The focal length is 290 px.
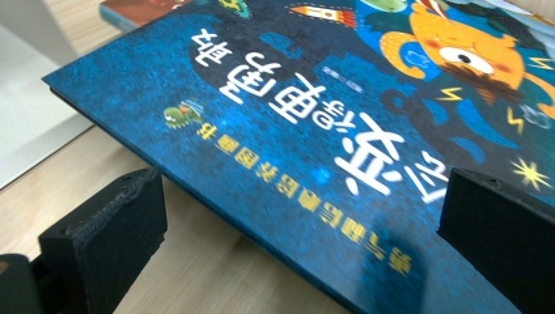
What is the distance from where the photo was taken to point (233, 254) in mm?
133

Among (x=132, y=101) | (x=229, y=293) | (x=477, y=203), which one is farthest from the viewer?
(x=229, y=293)

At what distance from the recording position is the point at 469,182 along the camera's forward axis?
7.5 centimetres

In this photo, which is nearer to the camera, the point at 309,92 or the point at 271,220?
the point at 271,220

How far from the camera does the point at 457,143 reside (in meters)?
0.123

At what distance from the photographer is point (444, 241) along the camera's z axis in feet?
0.299

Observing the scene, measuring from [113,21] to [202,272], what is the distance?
144 millimetres

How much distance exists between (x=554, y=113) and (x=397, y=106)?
0.344 ft

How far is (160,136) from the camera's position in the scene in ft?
0.311

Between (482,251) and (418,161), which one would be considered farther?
(418,161)

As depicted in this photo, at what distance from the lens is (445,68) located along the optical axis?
0.166m

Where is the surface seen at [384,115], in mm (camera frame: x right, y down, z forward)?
(47, -18, 125)

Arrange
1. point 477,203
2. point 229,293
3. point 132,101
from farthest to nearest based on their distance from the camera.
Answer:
point 229,293
point 132,101
point 477,203

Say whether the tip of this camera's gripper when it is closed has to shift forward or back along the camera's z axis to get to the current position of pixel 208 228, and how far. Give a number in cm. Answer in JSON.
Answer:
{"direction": "forward", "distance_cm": 2.3}

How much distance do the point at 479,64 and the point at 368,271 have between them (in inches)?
6.50

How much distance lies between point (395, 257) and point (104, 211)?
0.258 ft

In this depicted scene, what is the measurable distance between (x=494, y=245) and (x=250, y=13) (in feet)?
0.510

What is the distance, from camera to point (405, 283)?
0.081m

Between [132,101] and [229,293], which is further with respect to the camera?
[229,293]

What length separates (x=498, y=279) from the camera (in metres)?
0.070

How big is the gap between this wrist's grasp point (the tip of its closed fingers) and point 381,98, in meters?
0.056

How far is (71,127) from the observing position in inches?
5.80

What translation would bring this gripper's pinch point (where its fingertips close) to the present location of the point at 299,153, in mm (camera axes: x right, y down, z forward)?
(-2, -9, -13)

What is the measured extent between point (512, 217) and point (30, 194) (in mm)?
179

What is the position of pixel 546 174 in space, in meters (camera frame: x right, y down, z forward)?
(0.115, 0.008, 0.121)

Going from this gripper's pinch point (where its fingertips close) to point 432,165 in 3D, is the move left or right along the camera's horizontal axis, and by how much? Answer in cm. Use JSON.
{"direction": "right", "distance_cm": 5.0}

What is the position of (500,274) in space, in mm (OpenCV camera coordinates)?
(55, 29, 70)
